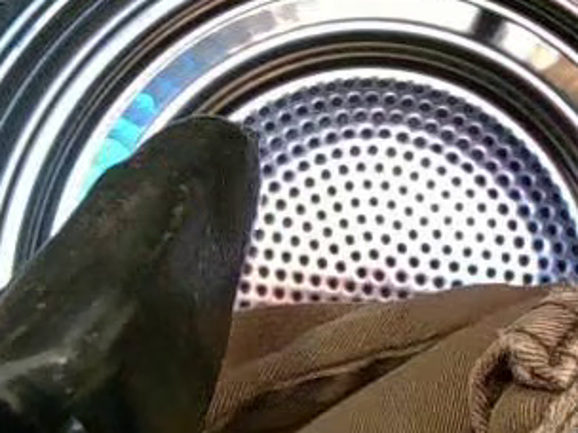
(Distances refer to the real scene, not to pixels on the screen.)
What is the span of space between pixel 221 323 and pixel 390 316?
0.205 ft

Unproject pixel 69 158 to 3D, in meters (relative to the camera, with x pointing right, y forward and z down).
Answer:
(-0.142, 0.519, -0.039)

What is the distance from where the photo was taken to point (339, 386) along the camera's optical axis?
0.133 metres

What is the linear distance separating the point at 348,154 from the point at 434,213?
0.076 m

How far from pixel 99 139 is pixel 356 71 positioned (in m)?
0.186

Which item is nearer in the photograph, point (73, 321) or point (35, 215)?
point (73, 321)

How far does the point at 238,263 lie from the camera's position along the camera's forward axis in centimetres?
8.6

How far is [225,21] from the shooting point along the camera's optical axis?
546mm

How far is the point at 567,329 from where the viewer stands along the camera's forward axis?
0.086 meters

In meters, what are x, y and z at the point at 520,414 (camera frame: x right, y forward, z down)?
(0.025, 0.084, 0.022)

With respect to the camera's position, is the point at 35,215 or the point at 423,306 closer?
the point at 423,306

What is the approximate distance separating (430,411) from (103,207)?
0.052 metres

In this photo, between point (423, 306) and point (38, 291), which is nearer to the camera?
point (38, 291)

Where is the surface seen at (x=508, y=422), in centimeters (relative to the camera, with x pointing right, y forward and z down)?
(2.4, 8.4, 2.2)

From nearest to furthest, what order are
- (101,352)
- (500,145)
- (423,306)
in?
(101,352)
(423,306)
(500,145)

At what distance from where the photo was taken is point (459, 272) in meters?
0.482

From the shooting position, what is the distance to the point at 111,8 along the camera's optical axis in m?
0.516

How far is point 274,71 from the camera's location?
1.837 feet

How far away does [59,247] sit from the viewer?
67mm

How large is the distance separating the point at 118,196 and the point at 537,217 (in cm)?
46.0

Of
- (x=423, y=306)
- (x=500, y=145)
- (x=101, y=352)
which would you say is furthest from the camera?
(x=500, y=145)

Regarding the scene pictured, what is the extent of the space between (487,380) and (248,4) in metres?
0.489

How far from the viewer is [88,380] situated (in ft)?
0.191
